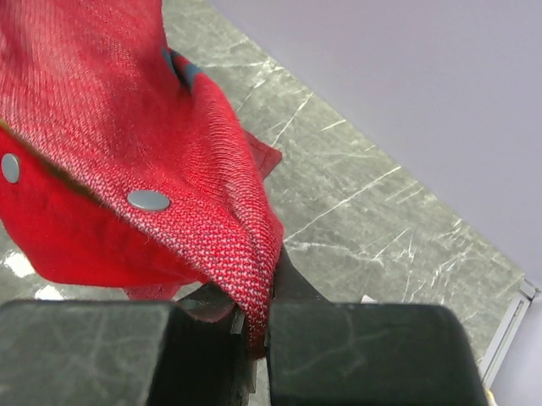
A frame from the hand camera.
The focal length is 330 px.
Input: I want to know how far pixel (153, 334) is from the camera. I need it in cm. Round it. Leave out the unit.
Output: 3
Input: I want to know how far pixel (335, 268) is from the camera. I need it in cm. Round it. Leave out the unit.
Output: 59
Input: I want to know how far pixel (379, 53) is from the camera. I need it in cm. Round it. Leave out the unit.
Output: 55
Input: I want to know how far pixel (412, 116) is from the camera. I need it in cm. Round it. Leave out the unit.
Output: 59
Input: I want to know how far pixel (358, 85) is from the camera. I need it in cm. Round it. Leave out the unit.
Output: 62
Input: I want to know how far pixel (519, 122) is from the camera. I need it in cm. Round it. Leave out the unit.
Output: 47
